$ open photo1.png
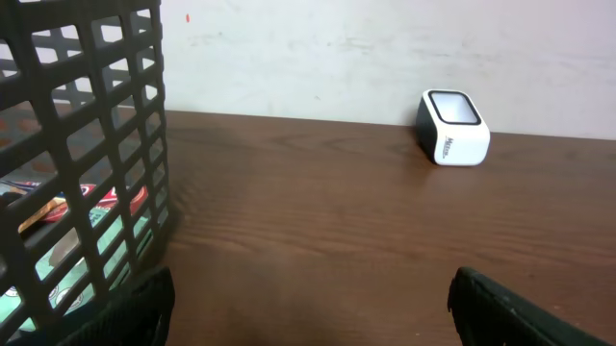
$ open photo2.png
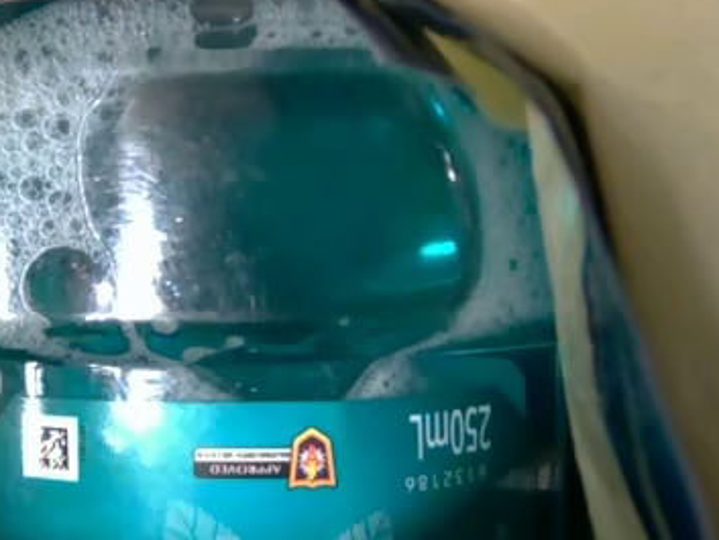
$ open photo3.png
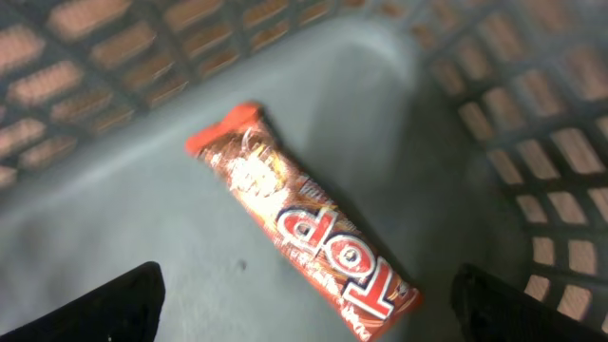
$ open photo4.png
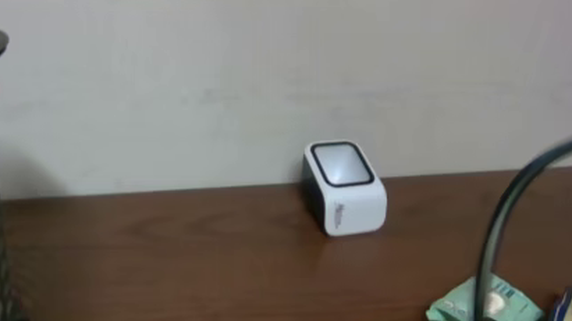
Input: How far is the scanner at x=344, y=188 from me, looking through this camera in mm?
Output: around 567 mm
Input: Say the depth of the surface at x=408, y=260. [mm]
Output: around 553 mm
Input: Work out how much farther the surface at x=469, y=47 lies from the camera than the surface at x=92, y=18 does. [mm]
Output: around 143 mm
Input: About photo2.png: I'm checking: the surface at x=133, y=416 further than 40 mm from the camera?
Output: yes
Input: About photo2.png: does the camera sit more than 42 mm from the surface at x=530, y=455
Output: yes
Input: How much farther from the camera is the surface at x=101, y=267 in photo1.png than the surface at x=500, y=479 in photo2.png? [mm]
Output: 117 mm
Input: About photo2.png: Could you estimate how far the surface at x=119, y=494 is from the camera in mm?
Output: around 65 mm
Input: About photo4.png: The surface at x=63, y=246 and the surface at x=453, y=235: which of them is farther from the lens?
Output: the surface at x=453, y=235
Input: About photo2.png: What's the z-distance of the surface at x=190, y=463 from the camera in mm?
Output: around 65 mm
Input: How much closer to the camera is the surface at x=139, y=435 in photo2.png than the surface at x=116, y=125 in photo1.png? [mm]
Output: 141 mm
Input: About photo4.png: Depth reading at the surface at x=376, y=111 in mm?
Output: around 684 mm
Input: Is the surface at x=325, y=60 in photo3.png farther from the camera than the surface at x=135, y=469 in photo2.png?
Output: yes
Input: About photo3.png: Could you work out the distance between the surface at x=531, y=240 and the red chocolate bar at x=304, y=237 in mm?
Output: around 156 mm
